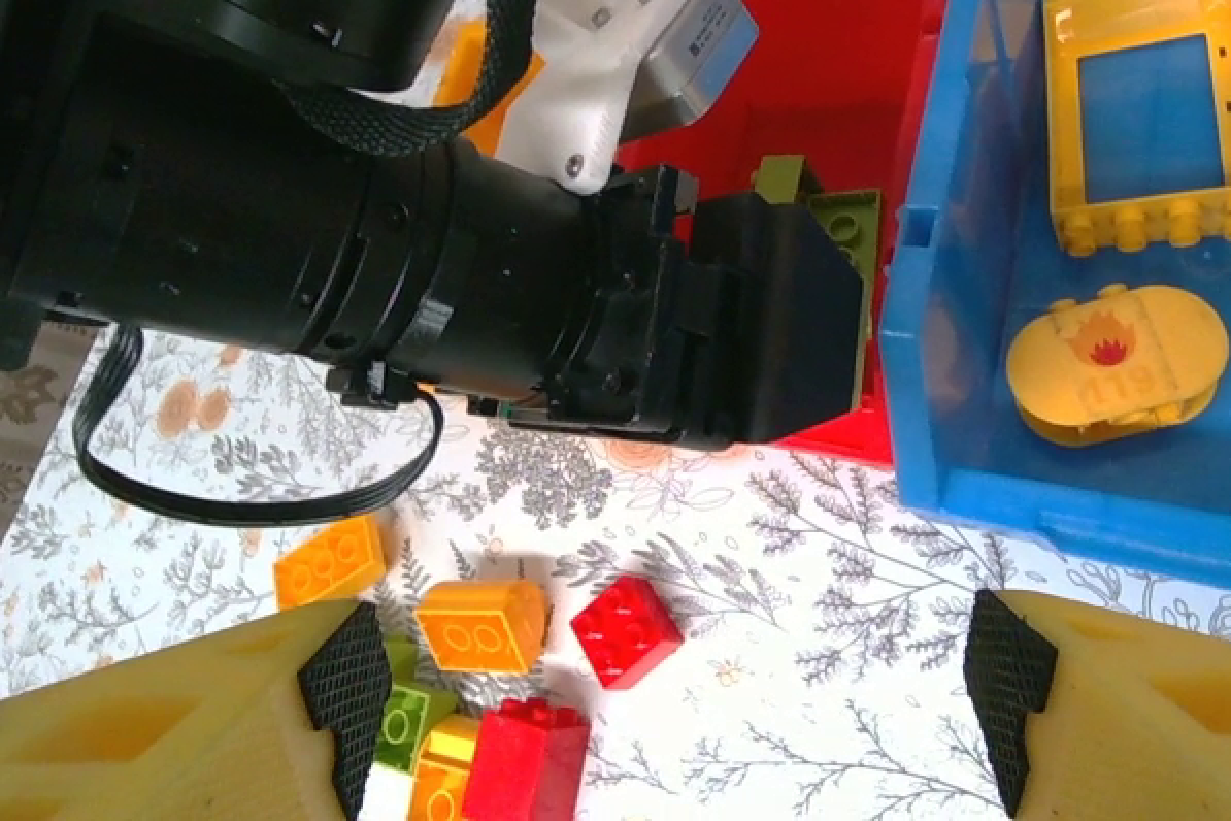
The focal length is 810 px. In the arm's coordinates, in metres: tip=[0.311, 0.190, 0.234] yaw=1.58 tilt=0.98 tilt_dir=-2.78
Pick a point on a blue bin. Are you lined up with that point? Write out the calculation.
Blue bin: at (933, 347)
Spot straight below the gripper: (972, 682)
Offset right in the picture ≈ 0.018 m (measured in the arm's xy plane; from this camera angle, the point appears left of the landing spot)
Offset up in the picture ≈ 0.080 m
Picture right, in the arm's axes = (cos(yaw), sin(yaw)) = (cos(1.58), sin(1.58)) = (-0.009, 1.000)
Picture up, in the arm's axes = (-sin(yaw), cos(yaw)) = (-1.000, -0.009)
Move = offset right × picture right + offset up × picture up = 0.018 × (-0.009, 1.000) + 0.080 × (-1.000, -0.009) = (-0.080, 0.017) m
Target = tip + move = (0.311, 0.190) + (-0.080, 0.017) = (0.231, 0.207) m
Distance to move = √((-0.080)² + 0.017²) = 0.082 m
Lined up (within 0.02 m)? 0.082 ≥ 0.02, so no
